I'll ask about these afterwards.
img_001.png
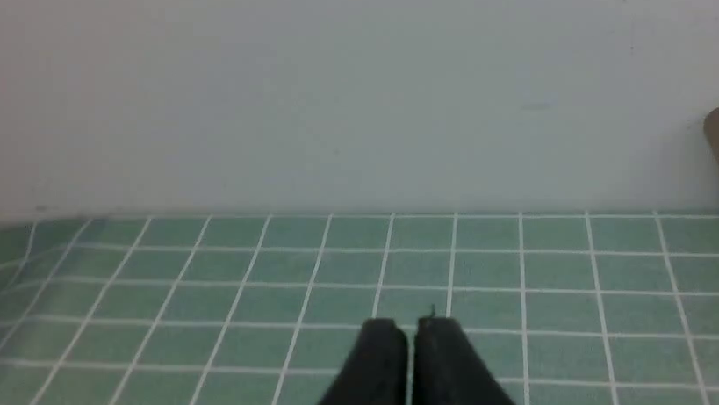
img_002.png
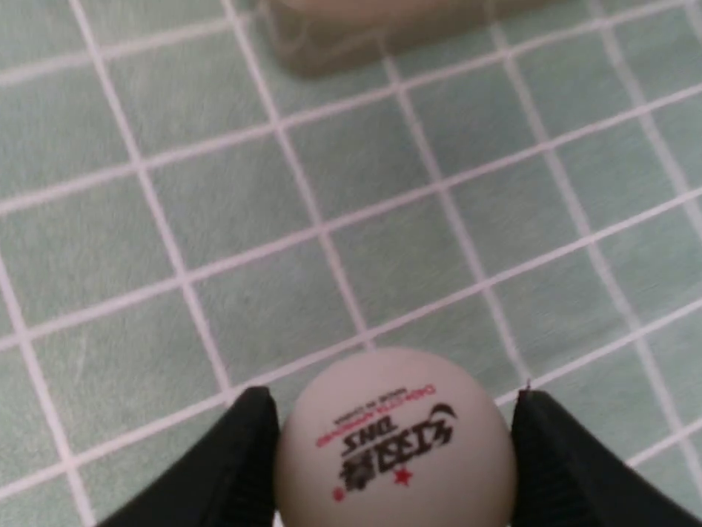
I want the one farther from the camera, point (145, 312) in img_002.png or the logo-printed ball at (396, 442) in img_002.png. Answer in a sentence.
Of point (145, 312) in img_002.png and the logo-printed ball at (396, 442) in img_002.png, the more distant from the viewpoint is point (145, 312) in img_002.png.
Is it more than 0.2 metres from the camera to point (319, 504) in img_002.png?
no
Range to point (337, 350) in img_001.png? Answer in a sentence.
The z-distance from the camera to point (337, 350) in img_001.png is 0.462 metres.
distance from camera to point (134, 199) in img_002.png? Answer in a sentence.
The camera sees point (134, 199) in img_002.png at a depth of 0.208 metres.
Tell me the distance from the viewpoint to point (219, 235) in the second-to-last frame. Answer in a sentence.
Seen from the camera, point (219, 235) in the second-to-last frame lies at a depth of 0.564 metres.
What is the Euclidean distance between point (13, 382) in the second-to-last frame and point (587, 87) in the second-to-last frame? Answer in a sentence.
In the real scene, point (13, 382) in the second-to-last frame and point (587, 87) in the second-to-last frame are separated by 0.394 metres, point to point.
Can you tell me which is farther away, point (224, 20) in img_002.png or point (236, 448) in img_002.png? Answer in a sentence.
When point (224, 20) in img_002.png and point (236, 448) in img_002.png are compared by camera distance, the farther is point (224, 20) in img_002.png.
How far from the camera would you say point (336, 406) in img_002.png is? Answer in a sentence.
Point (336, 406) in img_002.png is at a depth of 0.101 metres.
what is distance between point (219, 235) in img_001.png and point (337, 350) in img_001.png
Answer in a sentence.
The real-world distance between point (219, 235) in img_001.png and point (337, 350) in img_001.png is approximately 0.147 metres.
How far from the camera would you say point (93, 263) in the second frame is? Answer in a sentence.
The distance between the lens and point (93, 263) in the second frame is 0.201 metres.
